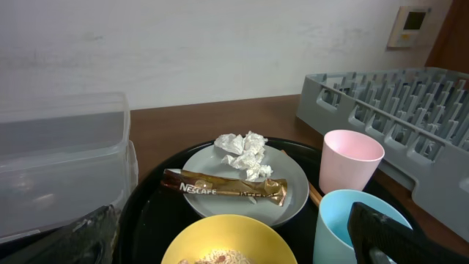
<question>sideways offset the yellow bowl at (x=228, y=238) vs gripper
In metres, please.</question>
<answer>left 0.007</answer>
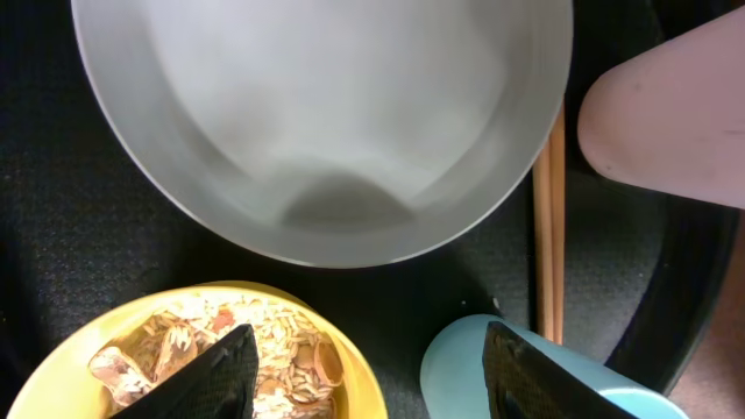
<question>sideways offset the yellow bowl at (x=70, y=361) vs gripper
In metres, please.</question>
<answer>left 0.093</answer>
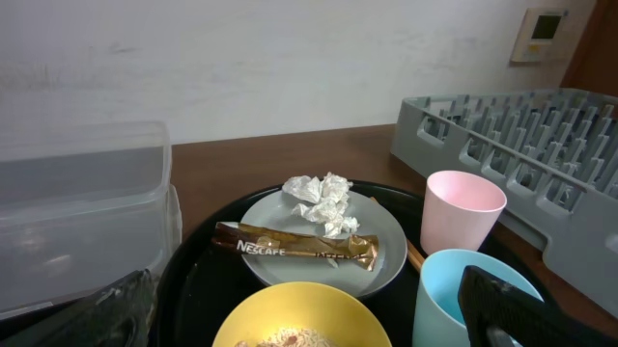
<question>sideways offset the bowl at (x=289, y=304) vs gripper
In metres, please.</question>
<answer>left 0.016</answer>
